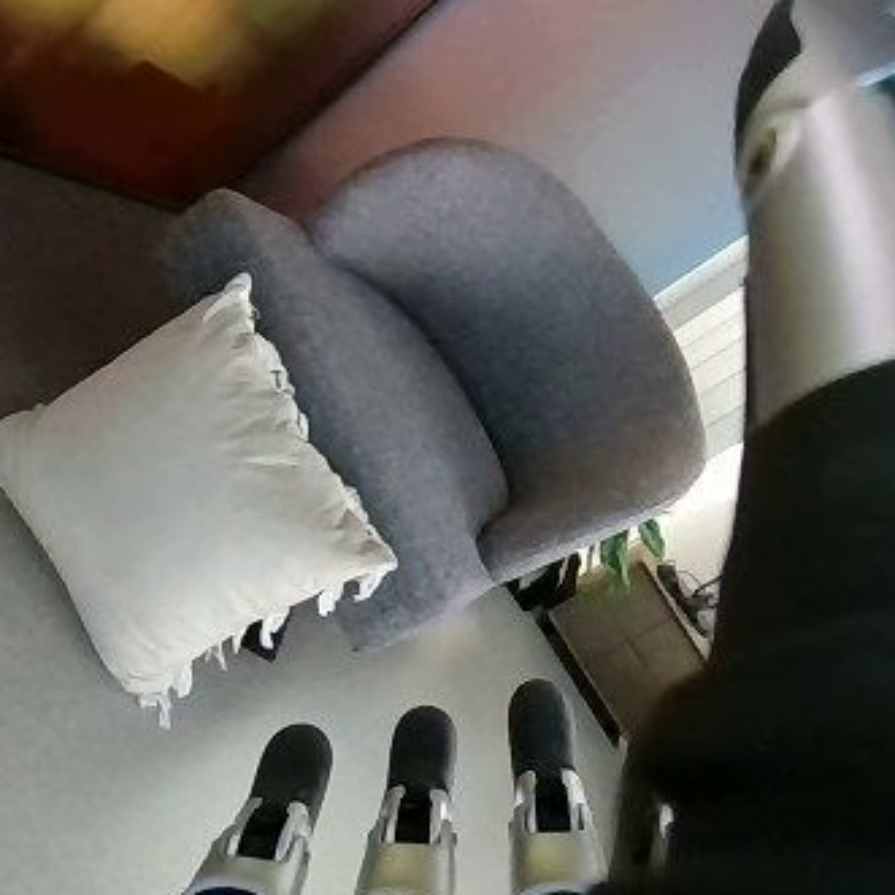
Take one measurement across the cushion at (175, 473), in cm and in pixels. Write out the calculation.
True size ~ 34.8 cm
Edge pixels: (112, 364), (259, 619)
Apparent size = sqrt((259 - 112)**2 + (619 - 364)**2) = 294 px
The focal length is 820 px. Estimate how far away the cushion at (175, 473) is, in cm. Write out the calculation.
Depth = focal length * true size / apparent size = 820 * 34.8 / 294 = 97.1 cm
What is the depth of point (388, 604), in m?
1.056
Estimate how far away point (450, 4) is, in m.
1.658
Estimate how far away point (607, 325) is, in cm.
153.4
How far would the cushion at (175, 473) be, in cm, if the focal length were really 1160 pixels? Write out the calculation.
Depth = focal length * true size / apparent size = 1160 * 34.8 / 294 = 137.3 cm
